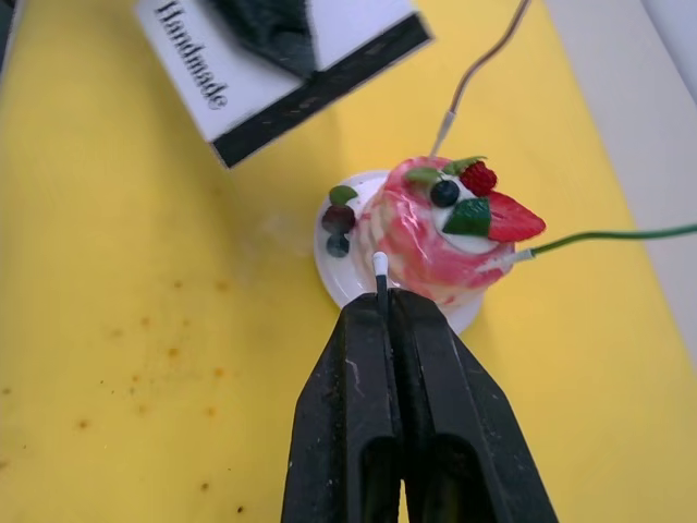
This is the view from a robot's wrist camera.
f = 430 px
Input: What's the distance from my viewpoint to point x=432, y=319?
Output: Close to 7.9 centimetres.
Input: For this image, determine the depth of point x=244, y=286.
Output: Somewhere near 24.1 centimetres.
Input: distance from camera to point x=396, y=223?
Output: The depth is 23.0 centimetres.
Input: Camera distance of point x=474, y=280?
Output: That's 22.6 centimetres.
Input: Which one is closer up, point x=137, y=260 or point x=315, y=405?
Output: Point x=315, y=405.
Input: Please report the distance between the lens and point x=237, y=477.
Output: I'd say 20.7 centimetres.
